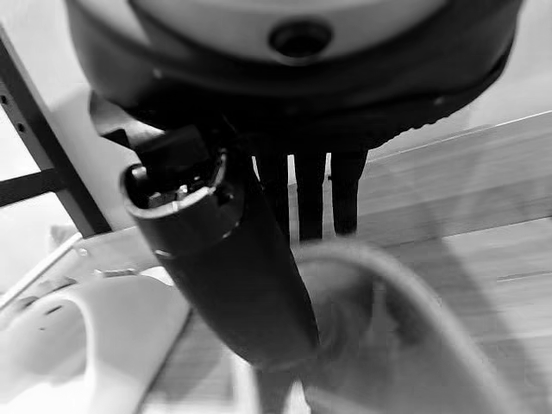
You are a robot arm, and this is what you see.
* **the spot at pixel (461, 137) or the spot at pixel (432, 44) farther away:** The spot at pixel (461, 137).
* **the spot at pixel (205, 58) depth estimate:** 2 inches.
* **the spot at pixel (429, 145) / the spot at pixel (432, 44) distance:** 6 inches.
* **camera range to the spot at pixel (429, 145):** 7 inches.
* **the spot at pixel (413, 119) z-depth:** 2 inches.
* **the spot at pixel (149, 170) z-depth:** 2 inches.
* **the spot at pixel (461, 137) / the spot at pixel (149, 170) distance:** 8 inches.
